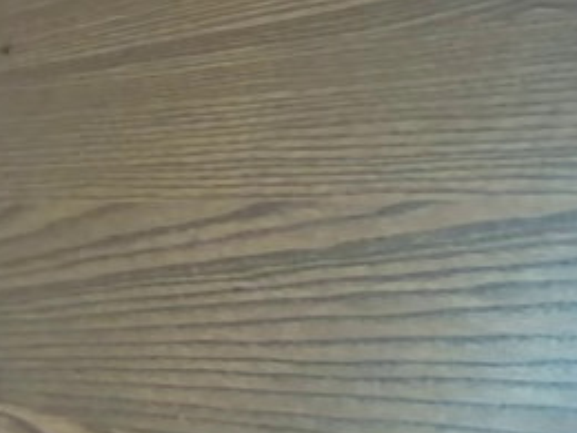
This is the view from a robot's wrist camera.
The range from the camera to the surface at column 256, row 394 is 32.3 centimeters.
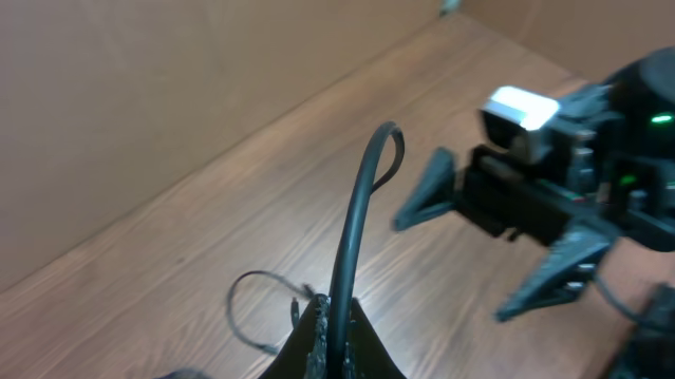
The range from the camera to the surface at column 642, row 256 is 61.5 centimeters.
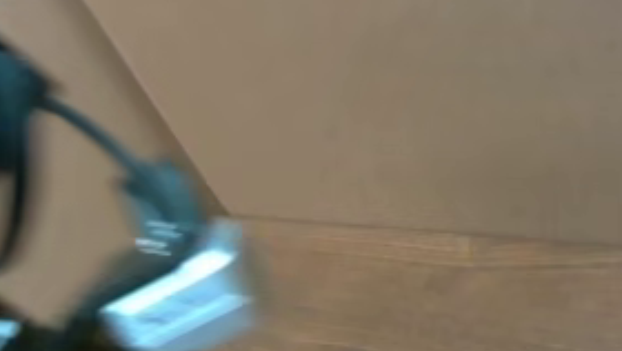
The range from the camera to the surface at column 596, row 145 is 60.3 centimeters.
